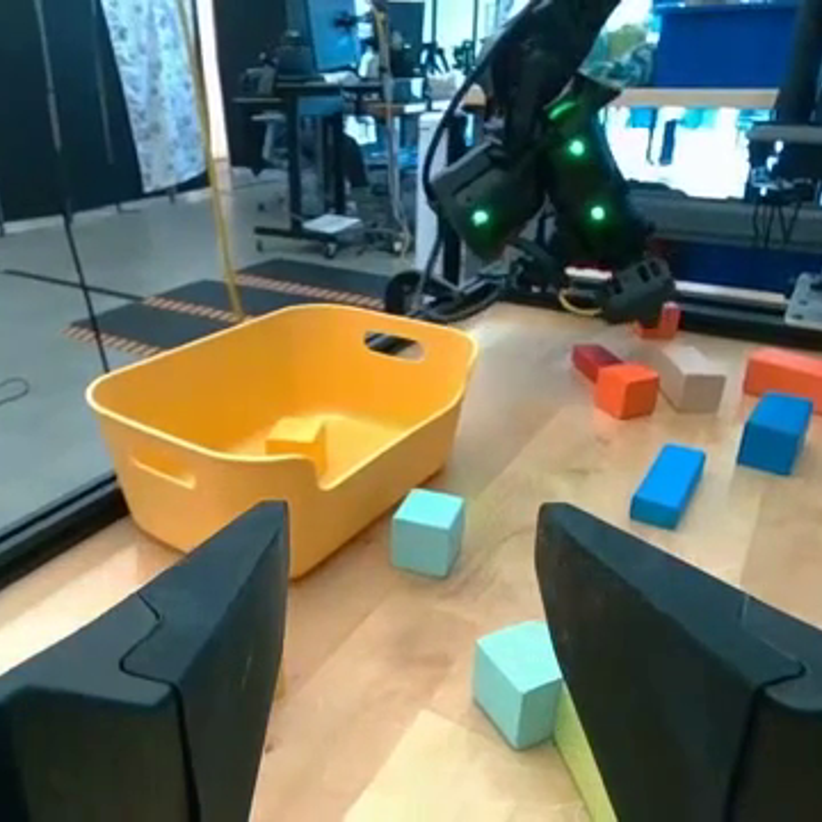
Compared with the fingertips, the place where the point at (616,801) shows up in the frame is lower.
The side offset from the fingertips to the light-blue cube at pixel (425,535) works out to 1.1 inches to the right.
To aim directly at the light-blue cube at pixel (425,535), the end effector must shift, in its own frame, down.
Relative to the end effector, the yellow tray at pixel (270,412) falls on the left.
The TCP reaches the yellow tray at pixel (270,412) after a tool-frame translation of 2.4 inches to the left, 4.4 inches down and 14.8 inches forward.
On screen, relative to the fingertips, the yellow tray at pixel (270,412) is higher.
